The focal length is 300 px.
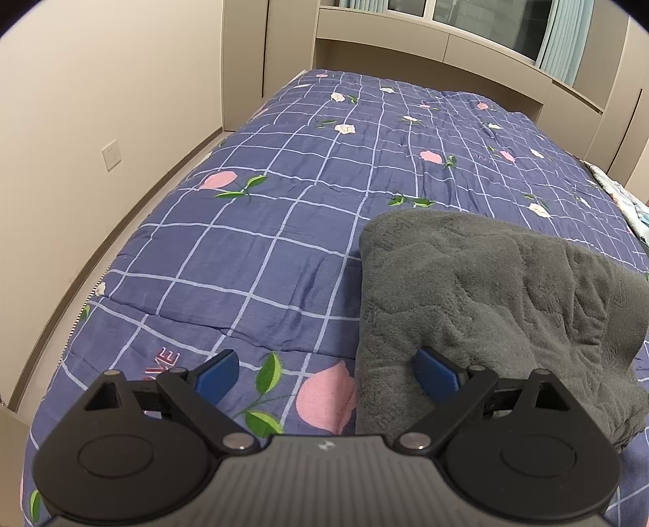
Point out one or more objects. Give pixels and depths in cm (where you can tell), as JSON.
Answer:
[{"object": "blue checked quilt", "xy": [264, 251], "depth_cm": 26.7}, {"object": "grey fleece pants", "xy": [486, 304]}, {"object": "pale patterned cloth", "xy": [620, 194]}, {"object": "cream wall", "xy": [101, 101], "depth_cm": 67.0}, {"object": "socket", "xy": [110, 155], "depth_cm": 82.0}]

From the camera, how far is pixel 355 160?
0.420m

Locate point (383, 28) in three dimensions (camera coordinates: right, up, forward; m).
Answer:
(0.289, 1.302, 1.125)

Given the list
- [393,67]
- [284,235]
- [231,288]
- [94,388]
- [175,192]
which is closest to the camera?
[94,388]

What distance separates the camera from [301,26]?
1.158 m

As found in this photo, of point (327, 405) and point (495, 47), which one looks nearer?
point (327, 405)

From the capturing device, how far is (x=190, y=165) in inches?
53.75

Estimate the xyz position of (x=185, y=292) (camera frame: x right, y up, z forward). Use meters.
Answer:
(-0.116, -0.011, 0.228)

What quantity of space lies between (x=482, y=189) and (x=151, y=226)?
1.579ft

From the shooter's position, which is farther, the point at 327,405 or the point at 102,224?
the point at 102,224

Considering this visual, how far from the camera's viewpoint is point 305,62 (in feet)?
4.313

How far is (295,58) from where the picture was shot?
130.2cm

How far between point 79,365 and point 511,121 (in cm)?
124.9

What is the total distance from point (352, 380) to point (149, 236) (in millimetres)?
248

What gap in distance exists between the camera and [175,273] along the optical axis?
0.787 feet

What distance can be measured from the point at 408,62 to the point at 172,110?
4.313 feet

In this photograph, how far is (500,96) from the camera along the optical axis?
1.373 metres

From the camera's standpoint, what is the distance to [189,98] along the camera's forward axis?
3.909ft
